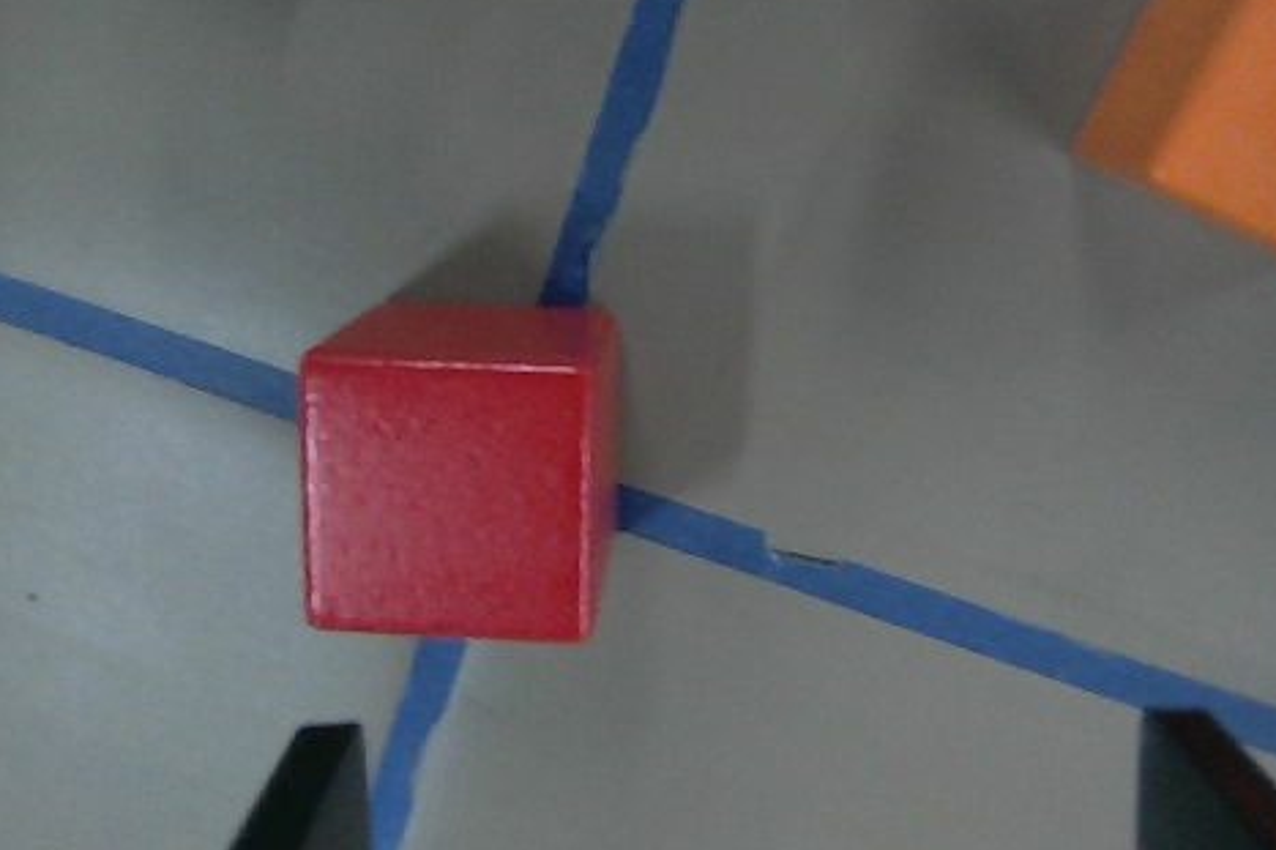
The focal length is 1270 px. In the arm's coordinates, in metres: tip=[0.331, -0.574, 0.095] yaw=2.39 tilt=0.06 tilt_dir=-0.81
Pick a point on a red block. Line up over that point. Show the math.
Red block: pixel (454, 422)
Spot straight below the gripper: (740, 519)
Offset right in the image ≈ -0.046 m
Offset up in the image ≈ 0.031 m
Image right, in the arm's axes = (cos(yaw), sin(yaw)) = (cos(2.39), sin(2.39)) = (-0.731, 0.683)
Image up, in the arm's axes = (-sin(yaw), cos(yaw)) = (-0.683, -0.731)
Move = offset right × image right + offset up × image up = -0.046 × (-0.731, 0.683) + 0.031 × (-0.683, -0.731) = (0.012, -0.054) m
Target = tip + move = (0.331, -0.574) + (0.012, -0.054) = (0.343, -0.628) m
Length of the move = √(0.012² + (-0.054)²) = 0.055 m
Lined up before moving (within 0.02 m)? 0.055 ≥ 0.02, so no
